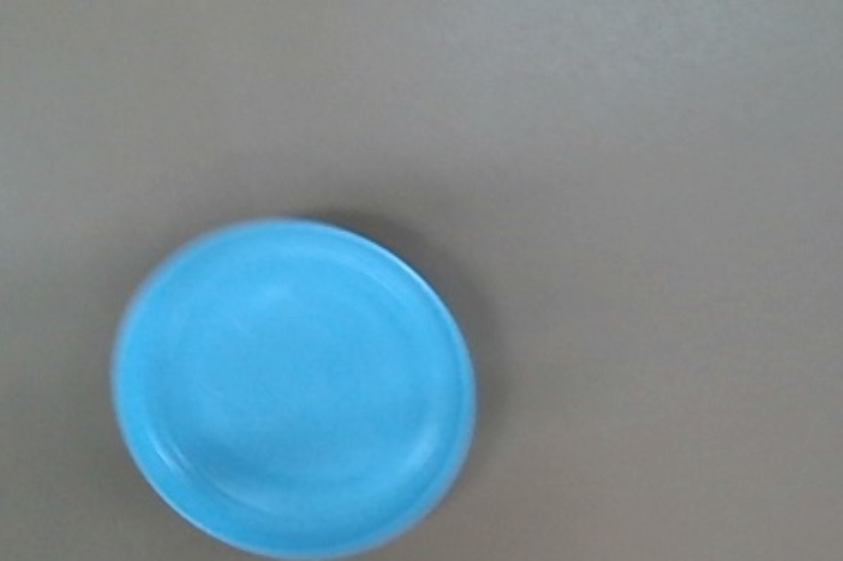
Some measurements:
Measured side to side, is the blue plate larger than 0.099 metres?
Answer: Yes.
